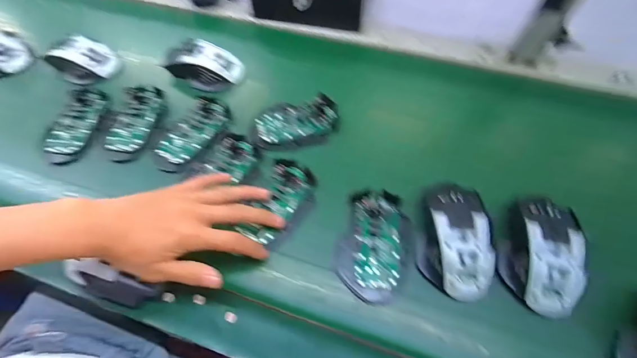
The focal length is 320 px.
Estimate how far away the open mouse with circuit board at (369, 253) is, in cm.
33.4
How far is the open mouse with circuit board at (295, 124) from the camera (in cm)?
41.8
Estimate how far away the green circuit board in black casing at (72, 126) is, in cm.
43.3
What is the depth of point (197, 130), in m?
0.406
